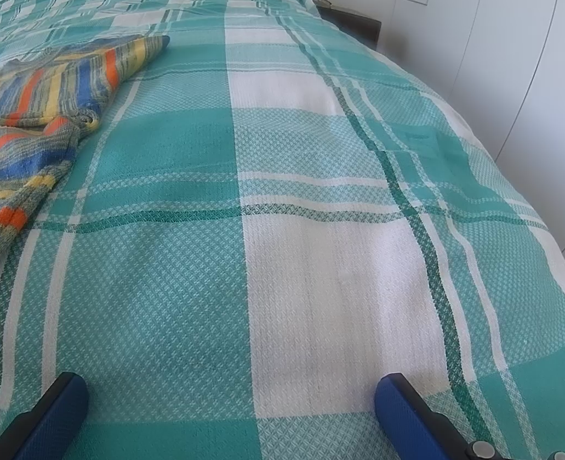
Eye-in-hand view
Which one is more in the foreground, the point at 383,353 or the point at 327,19? Use a full sentence.
Out of the point at 383,353 and the point at 327,19, closest to the camera is the point at 383,353.

What depth would a depth sensor at the camera report for the point at 53,179? Use a full sentence.
The distance from the camera to the point at 53,179 comes out to 13.2 cm.

Checking: how far is the point at 92,32 from my camera right now? Use a full sentence.
The distance from the camera to the point at 92,32 comes out to 36.9 cm.

what is distance of the point at 41,258 to the camera
Use a full sentence.
The z-distance from the camera to the point at 41,258 is 10.0 cm.

Does the point at 78,349 fall at a range of less than 20 cm from the camera?
Yes.

